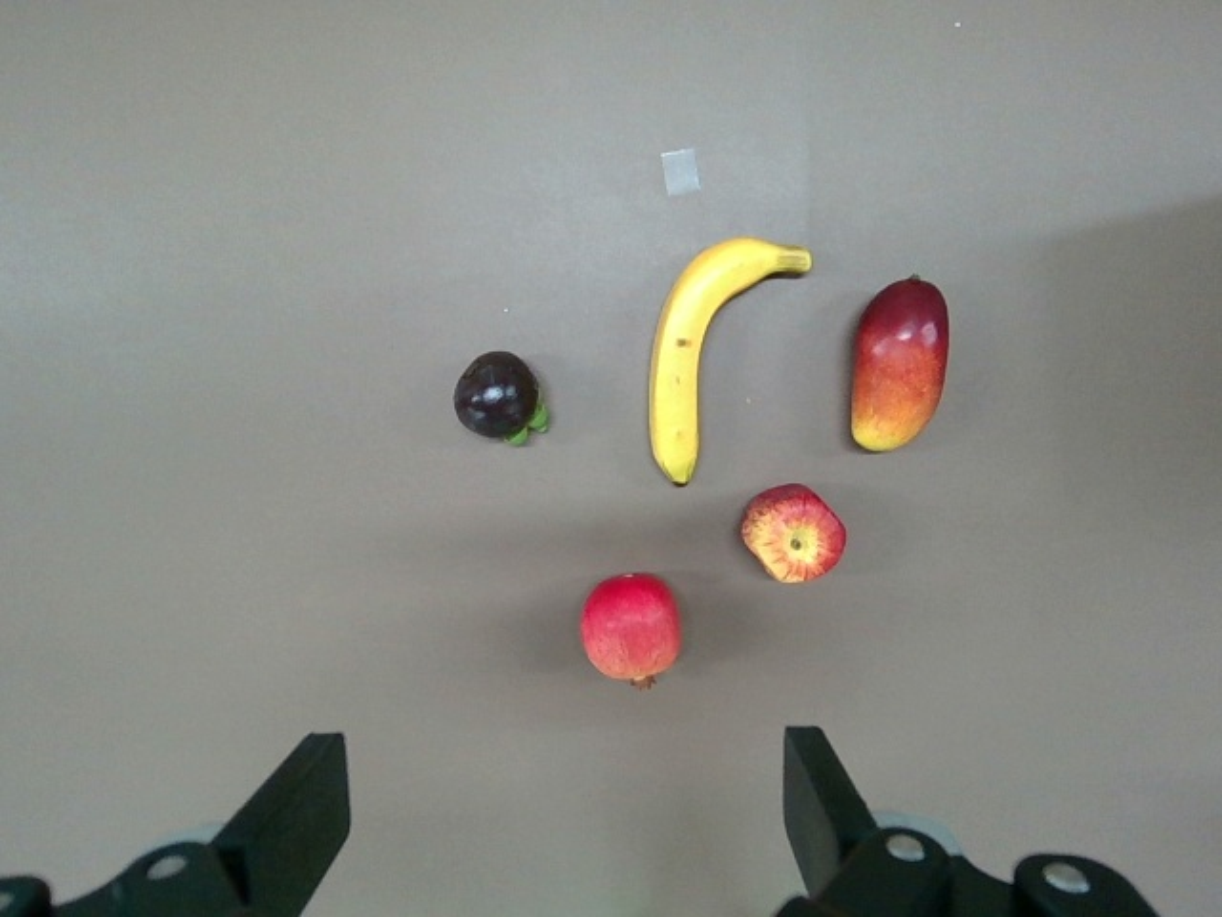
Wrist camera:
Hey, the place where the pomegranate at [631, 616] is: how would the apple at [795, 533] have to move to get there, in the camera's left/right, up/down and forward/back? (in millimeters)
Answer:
left 114 mm / down 60 mm / forward 13 mm
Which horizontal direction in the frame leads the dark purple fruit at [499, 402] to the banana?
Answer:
right
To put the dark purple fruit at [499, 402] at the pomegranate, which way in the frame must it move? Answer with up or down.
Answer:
down
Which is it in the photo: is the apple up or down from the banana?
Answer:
down
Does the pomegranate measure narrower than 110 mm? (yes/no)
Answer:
yes
